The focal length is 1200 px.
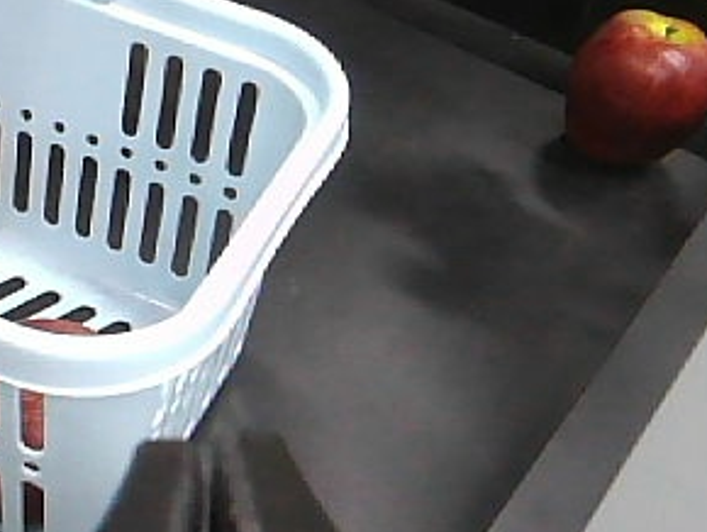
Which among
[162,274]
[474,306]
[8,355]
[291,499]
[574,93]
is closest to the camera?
[291,499]

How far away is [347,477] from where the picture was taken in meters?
0.493

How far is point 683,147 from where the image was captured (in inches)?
27.99

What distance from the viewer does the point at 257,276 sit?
14.66 inches

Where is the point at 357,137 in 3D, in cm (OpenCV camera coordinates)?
(0.3, -7.1, 66.5)

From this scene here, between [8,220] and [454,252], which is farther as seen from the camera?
[454,252]

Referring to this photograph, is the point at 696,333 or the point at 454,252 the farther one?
the point at 454,252

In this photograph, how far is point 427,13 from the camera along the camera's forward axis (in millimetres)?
779

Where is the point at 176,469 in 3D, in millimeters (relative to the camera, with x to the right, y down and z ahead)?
(-15, 18, 105)

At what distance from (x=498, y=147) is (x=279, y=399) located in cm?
23.7

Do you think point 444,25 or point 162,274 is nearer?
point 162,274

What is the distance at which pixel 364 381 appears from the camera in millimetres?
532

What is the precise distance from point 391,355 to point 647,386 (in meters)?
0.121

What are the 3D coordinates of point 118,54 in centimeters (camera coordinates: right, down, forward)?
(-9.4, -8.5, 47.2)

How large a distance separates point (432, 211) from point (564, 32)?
19.9 cm

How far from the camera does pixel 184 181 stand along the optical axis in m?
0.497

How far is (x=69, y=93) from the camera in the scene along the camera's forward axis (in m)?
0.491

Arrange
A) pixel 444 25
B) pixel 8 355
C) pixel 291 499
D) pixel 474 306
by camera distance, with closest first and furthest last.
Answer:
pixel 291 499, pixel 8 355, pixel 474 306, pixel 444 25

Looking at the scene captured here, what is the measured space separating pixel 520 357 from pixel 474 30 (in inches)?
11.23

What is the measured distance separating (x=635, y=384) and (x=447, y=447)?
0.086 m

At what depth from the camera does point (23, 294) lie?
52.5cm

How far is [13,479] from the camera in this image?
15.10 inches

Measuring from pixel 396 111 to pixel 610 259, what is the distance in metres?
0.150
